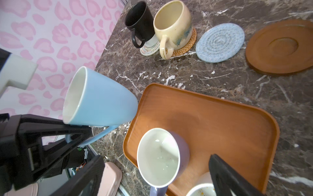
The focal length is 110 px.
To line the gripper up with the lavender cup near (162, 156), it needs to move 1.9 cm to the right.
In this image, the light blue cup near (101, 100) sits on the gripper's left.
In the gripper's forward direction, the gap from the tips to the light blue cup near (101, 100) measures 7.7 cm.
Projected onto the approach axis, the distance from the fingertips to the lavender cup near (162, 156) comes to 11.3 cm.
